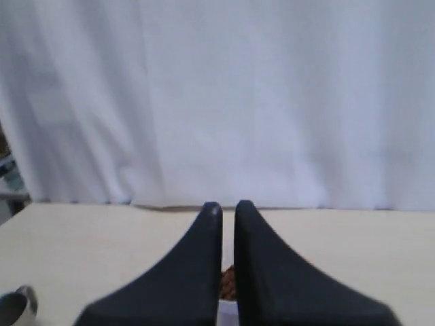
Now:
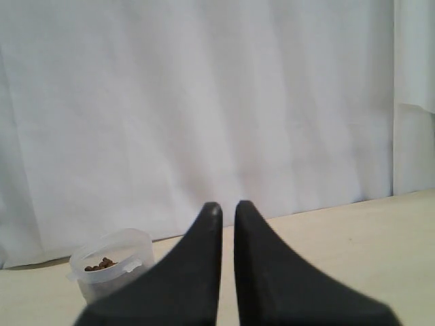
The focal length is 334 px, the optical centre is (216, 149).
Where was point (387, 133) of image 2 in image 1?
out of view
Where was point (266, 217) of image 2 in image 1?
[409, 209]
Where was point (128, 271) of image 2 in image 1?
hidden
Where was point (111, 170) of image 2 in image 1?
[234, 132]
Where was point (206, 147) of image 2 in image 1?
[349, 119]
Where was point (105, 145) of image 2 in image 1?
[232, 105]
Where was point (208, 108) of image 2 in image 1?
[361, 72]
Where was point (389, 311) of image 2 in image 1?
on the gripper
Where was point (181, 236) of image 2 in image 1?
[300, 209]
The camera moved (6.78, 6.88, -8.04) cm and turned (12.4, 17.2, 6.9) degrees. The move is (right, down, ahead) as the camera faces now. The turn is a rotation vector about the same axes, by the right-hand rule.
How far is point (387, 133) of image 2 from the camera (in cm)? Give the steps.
Match in image 1: out of view, so can't triangulate
Estimated depth: about 73.3 cm
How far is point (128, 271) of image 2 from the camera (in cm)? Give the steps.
Match in image 1: hidden, so can't triangulate
Estimated depth: about 34.3 cm
